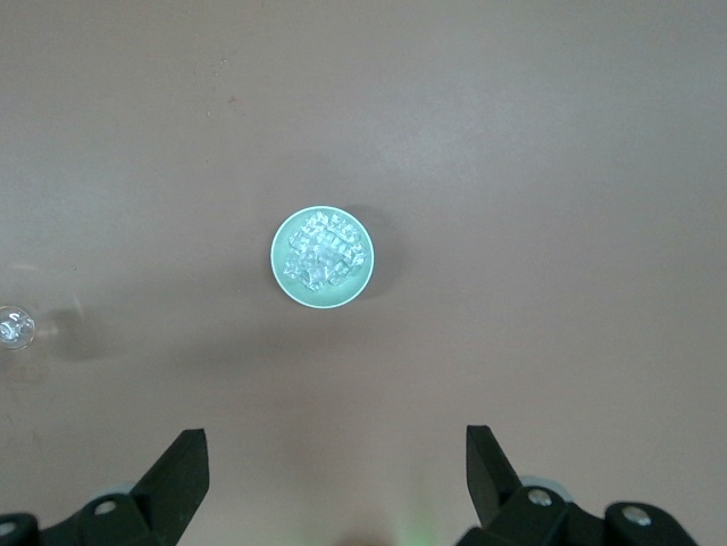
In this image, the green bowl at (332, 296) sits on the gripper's left.
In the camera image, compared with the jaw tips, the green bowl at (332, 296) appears higher.
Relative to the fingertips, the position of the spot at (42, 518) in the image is lower.
